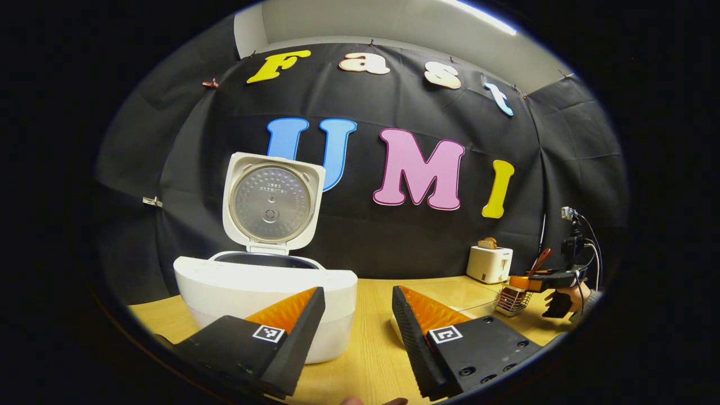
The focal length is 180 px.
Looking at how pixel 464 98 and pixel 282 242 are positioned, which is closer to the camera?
pixel 282 242

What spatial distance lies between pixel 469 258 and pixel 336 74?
108.3 cm

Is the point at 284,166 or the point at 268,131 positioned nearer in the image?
the point at 284,166

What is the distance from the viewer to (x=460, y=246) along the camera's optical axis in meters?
0.664

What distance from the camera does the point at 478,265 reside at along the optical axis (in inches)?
24.25

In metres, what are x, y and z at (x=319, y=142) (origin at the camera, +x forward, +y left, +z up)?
(0.574, 0.142, 0.258)

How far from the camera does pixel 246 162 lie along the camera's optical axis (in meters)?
0.332

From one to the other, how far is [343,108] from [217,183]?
59.4 centimetres

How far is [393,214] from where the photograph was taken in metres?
0.624

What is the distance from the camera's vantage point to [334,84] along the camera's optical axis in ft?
1.817

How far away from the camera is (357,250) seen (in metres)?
0.633

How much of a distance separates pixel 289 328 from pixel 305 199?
1.203ft

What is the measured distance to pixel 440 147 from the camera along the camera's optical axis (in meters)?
0.596

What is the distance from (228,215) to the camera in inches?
12.84

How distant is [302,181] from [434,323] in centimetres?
40.1

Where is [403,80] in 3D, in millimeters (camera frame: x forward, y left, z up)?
(562, -183, 610)

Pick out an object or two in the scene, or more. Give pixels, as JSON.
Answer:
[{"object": "counter", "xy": [372, 348]}]
